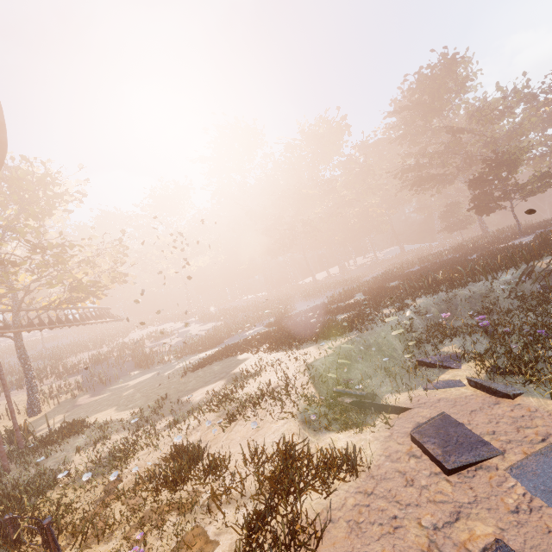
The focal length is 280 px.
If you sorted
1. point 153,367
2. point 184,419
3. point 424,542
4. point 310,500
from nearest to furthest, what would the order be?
point 424,542 < point 310,500 < point 184,419 < point 153,367

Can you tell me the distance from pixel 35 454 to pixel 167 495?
837 centimetres

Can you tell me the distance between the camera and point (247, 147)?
5928 centimetres

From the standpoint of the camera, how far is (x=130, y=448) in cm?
918

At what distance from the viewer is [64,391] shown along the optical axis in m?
24.2

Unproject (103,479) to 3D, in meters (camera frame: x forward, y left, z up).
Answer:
(8.25, 5.14, -6.10)

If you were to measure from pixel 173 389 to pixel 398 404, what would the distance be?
41.0 feet

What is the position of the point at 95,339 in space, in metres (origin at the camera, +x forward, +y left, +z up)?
(46.88, 30.69, -10.77)

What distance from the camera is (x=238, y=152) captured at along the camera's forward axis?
60.5 m

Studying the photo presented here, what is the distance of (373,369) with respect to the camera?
1011 cm

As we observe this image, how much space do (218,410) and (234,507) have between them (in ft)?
15.8

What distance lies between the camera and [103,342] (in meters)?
41.0

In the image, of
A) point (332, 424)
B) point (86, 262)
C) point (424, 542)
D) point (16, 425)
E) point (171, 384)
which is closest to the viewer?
point (424, 542)

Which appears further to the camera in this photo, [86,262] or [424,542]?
[86,262]

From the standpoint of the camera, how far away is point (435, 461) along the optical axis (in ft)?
16.7

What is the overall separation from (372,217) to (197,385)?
69228 mm

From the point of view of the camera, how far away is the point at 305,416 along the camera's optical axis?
7.86 metres

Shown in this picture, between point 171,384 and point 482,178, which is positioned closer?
point 171,384

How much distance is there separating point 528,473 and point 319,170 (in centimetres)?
5963

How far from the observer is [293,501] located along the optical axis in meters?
5.15

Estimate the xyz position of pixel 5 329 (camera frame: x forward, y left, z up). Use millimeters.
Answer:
(21234, 20803, -4147)

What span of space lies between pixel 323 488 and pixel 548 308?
11.0 m
